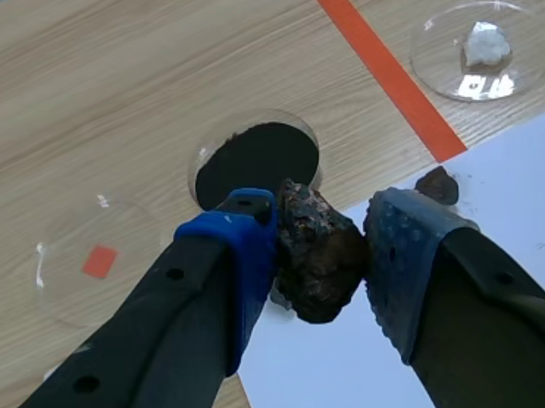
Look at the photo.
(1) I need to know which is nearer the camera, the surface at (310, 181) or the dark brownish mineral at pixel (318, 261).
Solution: dark brownish mineral at pixel (318, 261)
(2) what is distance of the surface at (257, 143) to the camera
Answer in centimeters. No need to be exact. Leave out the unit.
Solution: 38
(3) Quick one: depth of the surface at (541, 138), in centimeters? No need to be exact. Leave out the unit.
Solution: 34
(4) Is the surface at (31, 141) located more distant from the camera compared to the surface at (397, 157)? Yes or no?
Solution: yes
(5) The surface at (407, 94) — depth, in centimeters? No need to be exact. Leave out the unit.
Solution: 38
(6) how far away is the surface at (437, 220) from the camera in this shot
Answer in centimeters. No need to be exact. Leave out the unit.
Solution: 12
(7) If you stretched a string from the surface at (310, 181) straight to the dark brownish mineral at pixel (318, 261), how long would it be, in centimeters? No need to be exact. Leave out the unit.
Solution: 23
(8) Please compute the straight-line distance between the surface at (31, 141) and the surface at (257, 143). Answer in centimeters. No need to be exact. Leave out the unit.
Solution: 18
